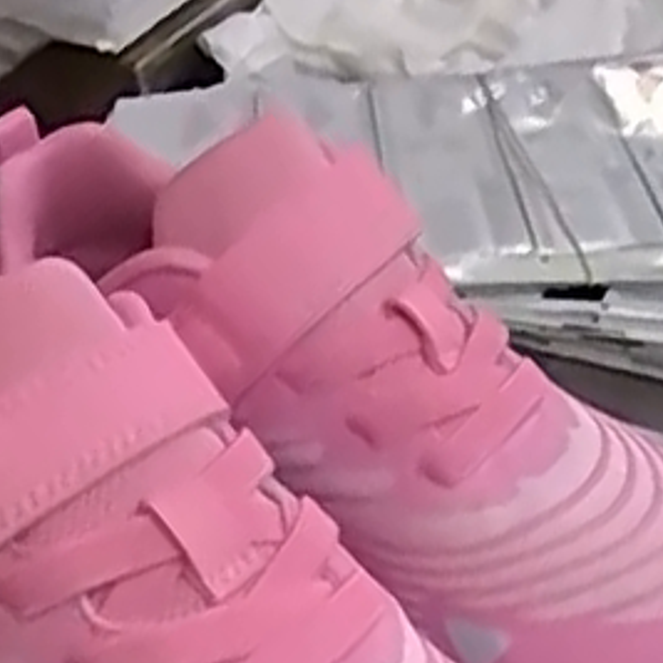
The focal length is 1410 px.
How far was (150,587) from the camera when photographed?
229 mm

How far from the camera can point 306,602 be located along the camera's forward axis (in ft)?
0.774

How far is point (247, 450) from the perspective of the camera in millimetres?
251

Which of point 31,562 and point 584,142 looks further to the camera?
point 584,142

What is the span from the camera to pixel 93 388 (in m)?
0.246

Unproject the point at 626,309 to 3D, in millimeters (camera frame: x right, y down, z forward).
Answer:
(88, -7, 416)

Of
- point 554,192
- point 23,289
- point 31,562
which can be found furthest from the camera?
point 554,192

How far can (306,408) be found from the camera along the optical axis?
279mm

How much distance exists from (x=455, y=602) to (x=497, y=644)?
11 mm

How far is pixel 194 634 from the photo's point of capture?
22.6cm

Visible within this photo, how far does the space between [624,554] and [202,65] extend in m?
0.394

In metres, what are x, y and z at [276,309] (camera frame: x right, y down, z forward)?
(-0.011, -0.005, 0.282)

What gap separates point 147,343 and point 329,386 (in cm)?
4.0

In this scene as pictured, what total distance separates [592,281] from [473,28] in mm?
244

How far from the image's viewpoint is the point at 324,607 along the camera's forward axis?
0.776 feet

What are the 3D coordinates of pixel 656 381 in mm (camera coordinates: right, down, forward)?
(97, 15, 418)

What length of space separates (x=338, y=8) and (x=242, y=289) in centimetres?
39.6

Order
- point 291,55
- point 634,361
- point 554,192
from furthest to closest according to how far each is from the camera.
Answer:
1. point 291,55
2. point 554,192
3. point 634,361

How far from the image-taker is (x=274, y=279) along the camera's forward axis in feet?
0.929

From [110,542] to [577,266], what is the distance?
23.2 centimetres

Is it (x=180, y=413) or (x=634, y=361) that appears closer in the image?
(x=180, y=413)

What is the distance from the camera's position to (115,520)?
9.09 inches
